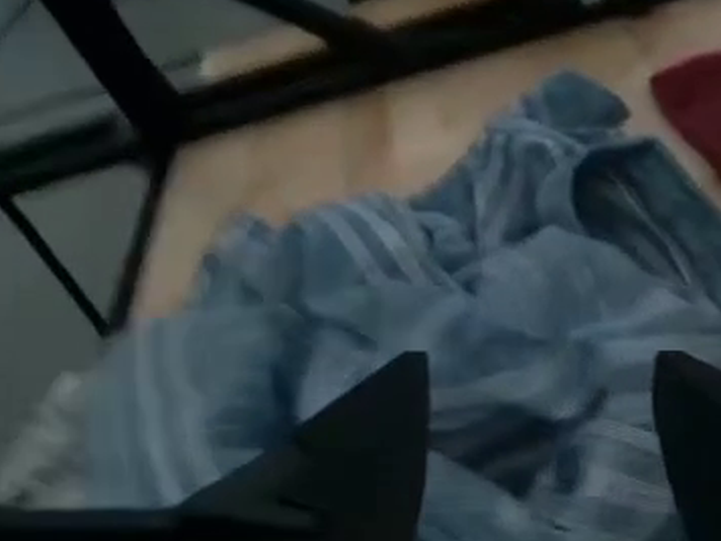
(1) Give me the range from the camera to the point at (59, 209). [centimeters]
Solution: approximately 67.3 centimeters
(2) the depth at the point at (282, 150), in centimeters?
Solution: approximately 58.8 centimeters
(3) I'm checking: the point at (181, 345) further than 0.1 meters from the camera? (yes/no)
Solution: yes
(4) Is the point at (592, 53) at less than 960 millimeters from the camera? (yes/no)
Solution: yes
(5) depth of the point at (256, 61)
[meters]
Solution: approximately 0.680 meters
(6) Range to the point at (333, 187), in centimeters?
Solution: approximately 52.7 centimeters
